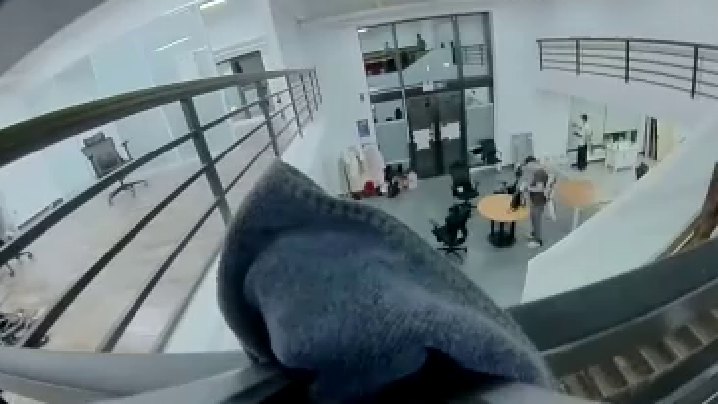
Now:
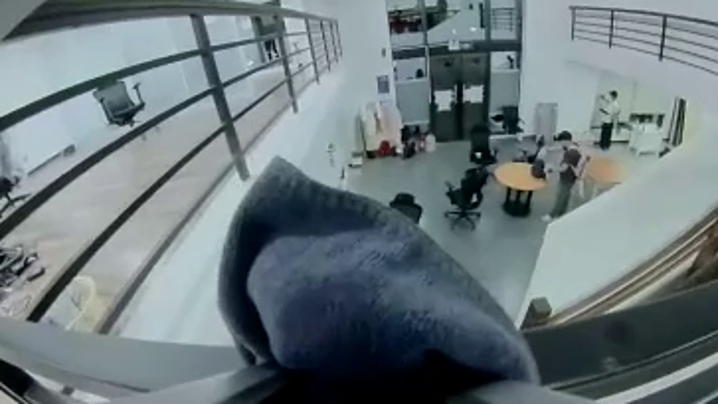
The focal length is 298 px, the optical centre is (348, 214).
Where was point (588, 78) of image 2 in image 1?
[559, 105]
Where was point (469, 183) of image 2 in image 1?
[453, 219]
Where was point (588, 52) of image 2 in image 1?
[557, 81]
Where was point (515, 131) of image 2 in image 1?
[493, 162]
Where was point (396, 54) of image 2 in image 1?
[374, 98]
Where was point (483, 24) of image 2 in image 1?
[455, 61]
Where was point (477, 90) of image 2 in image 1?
[454, 126]
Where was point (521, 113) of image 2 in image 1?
[497, 145]
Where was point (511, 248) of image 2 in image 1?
[500, 278]
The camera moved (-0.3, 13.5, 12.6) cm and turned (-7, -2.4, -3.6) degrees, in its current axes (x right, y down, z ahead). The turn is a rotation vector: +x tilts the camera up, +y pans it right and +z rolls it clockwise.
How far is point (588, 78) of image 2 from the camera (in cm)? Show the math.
Same point in image 1: (559, 105)
Lens distortion: too large to triangulate
Depth by eye ≈ 629.6 cm
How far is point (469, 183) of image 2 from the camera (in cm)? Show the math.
Same point in image 1: (453, 219)
Lens distortion: small
Corrected for the turn = (453, 219) rotated by (7, 2.4, 3.6) degrees = (468, 189)
Shift in y = 189 - 183 = 6 px, too small to triangulate
Depth by eye ≈ 481.0 cm
